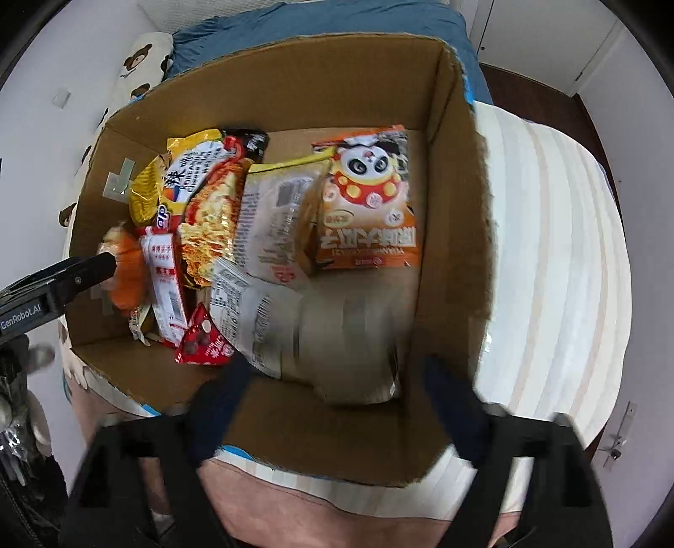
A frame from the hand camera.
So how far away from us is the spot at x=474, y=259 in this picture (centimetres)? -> The distance from the camera to the spot at x=474, y=259 is 9.2 cm.
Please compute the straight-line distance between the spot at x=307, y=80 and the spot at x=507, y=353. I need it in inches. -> Straight-line distance, the spot at x=307, y=80 to the spot at x=507, y=353: 9.6 in.
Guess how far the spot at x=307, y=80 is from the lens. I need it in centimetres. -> From where the picture was taken, the spot at x=307, y=80 is about 13.2 cm away.
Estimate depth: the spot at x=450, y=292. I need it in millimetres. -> Measured from the camera, the spot at x=450, y=292 is 115 mm away.
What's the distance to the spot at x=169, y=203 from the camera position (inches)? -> From where the picture was taken, the spot at x=169, y=203 is about 7.0 in away.
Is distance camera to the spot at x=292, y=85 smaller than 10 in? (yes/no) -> yes
